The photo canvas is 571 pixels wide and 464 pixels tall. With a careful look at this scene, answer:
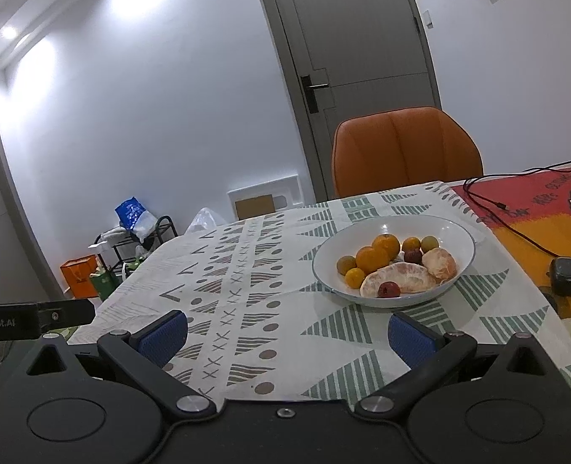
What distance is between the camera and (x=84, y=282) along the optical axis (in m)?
2.239

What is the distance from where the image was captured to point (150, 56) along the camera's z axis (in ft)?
5.480

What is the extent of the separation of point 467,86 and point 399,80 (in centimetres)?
48.2

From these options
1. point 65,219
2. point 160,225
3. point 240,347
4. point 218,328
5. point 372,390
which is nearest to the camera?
point 372,390

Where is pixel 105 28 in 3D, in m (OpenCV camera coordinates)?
(-1.257, -1.432, 1.589)

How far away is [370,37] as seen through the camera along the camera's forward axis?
1530 mm

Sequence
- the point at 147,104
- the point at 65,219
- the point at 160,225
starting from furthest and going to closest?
the point at 65,219
the point at 160,225
the point at 147,104

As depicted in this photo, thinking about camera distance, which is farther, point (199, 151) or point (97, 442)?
point (199, 151)

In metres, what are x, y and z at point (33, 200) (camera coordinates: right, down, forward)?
(-2.289, -0.303, 2.159)

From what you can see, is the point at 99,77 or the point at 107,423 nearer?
the point at 107,423

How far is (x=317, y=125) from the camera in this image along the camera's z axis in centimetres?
177.6

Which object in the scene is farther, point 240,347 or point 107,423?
point 240,347

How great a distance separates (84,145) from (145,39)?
2.962ft

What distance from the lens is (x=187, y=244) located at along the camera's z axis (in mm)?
699

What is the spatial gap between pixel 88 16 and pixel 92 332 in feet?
7.734

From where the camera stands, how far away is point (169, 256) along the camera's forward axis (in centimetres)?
66.3

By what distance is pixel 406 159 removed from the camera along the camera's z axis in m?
0.901

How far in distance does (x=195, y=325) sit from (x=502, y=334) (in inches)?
14.40

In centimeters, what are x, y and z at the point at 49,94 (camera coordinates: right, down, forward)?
(-187.1, -110.2, 179.4)

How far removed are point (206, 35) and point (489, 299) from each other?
1.964 metres

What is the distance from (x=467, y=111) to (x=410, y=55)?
0.519m

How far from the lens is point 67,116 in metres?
1.858

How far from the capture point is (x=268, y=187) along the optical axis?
191.9cm
